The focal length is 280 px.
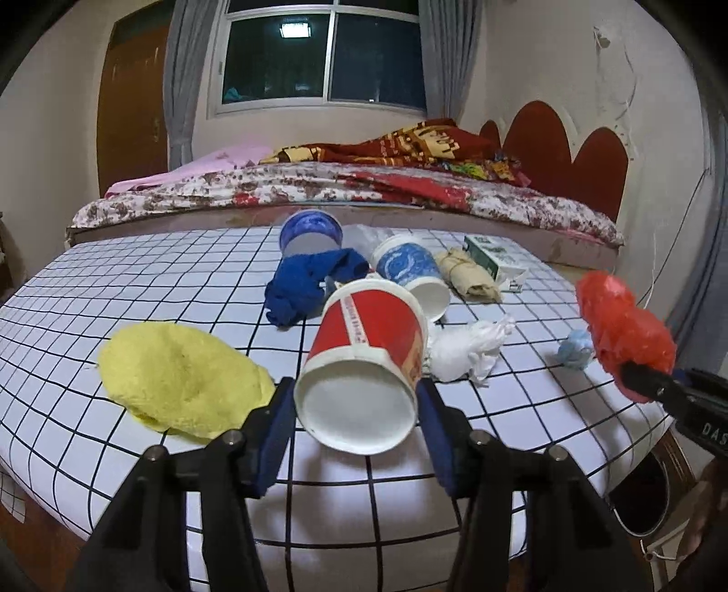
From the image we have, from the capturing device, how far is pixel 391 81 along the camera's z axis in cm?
155.8

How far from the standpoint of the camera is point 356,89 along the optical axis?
157.5cm

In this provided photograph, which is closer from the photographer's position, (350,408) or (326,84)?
(350,408)

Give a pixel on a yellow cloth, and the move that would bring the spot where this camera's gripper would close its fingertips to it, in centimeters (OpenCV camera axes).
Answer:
[182,378], offset (-10.6, 0.7, 1.3)

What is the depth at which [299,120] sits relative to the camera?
5.331 feet

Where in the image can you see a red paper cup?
[369, 360]

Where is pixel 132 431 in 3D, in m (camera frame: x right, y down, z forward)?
(-0.157, 0.086, 0.134)

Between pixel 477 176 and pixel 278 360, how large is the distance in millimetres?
1411

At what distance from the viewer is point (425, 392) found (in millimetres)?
106

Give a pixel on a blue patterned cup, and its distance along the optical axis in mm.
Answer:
(410, 273), 254 mm

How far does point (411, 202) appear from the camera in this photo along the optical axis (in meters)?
0.592

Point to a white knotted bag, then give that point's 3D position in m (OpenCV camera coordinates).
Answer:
[464,351], at (0.080, 0.031, 0.193)

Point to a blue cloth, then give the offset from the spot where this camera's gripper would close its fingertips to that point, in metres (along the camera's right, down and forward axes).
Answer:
(310,283), offset (-0.042, -0.059, 0.121)

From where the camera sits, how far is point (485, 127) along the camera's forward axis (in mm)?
1578

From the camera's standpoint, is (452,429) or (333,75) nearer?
(452,429)

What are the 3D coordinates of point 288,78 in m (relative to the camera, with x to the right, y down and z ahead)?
(-0.495, -1.692, 1.472)

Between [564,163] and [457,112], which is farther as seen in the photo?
[457,112]

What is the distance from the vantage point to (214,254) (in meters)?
0.396

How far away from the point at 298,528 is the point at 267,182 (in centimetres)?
61.2

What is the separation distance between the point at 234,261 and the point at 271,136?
176.8 cm

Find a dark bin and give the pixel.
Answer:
(642, 492)

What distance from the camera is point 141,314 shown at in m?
0.251

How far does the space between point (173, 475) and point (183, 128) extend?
218.9cm
